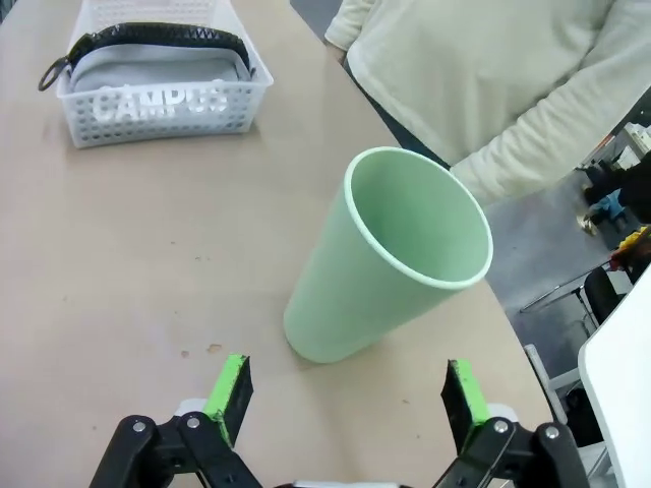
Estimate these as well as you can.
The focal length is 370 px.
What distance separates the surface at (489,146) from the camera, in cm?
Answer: Roughly 42.4 cm.
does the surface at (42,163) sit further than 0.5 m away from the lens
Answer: no
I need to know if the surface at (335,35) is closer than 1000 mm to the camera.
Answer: yes
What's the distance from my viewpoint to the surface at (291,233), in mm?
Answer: It's 340 mm away.
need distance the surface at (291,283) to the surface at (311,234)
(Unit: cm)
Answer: Roughly 5.9 cm in a straight line.
